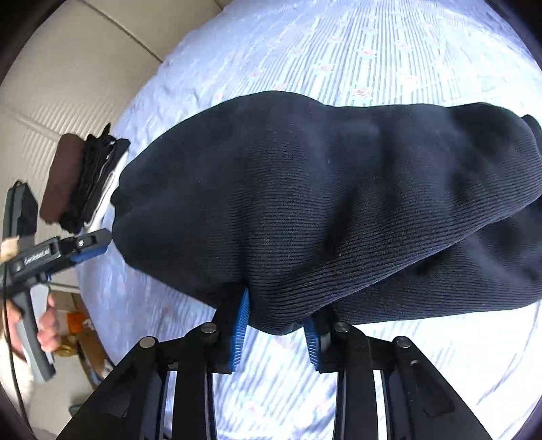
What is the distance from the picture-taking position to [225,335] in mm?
76

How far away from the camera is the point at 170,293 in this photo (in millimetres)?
243

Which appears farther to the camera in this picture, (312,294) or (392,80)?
(392,80)

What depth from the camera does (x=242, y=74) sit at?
0.28m

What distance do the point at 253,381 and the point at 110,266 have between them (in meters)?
0.38

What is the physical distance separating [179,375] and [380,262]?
9.7 cm

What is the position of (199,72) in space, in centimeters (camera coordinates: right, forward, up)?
(-17.9, 36.6, 38.5)

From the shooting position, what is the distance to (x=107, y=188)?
1.162 feet

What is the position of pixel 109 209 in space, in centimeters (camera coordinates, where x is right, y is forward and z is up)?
(-39.6, 38.3, 5.4)

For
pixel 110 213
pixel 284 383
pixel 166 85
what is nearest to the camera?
pixel 284 383

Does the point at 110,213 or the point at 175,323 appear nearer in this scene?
the point at 175,323

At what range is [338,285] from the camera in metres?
0.10

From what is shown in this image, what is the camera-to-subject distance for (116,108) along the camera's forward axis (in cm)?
90.7

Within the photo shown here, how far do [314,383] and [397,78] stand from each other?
0.35 meters

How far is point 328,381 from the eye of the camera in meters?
0.15

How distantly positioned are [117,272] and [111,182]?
8.28 inches

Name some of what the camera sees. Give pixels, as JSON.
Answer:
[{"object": "pants", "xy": [305, 202]}]

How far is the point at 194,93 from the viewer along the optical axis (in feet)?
1.09
